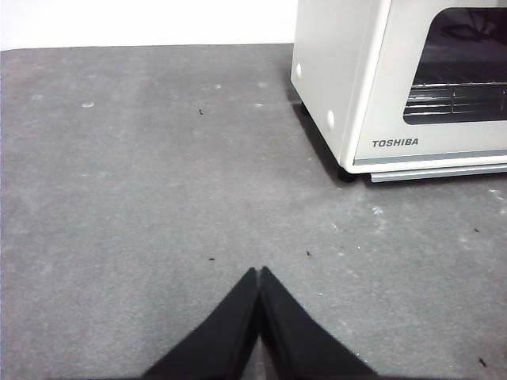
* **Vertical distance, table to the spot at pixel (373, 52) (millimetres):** 130
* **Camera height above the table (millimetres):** 208
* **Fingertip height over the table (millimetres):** 108
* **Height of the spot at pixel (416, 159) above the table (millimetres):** 36
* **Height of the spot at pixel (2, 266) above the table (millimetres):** 0
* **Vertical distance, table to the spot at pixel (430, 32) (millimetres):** 143
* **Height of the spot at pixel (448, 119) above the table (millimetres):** 72
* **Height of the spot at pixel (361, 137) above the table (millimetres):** 61
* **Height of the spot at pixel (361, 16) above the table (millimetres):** 148
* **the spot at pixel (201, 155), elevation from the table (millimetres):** 0
